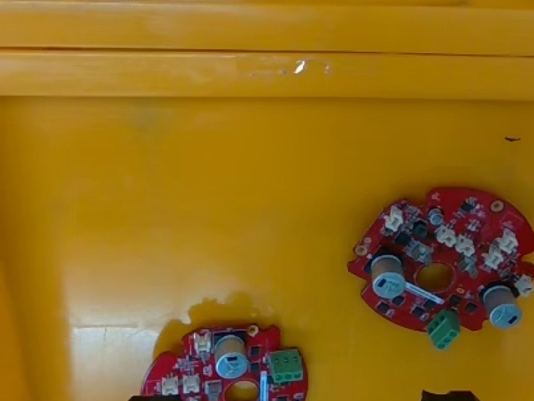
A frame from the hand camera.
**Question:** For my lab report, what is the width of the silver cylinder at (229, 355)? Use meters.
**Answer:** 0.015

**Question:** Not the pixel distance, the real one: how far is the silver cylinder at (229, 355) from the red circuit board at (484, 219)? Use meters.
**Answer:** 0.142

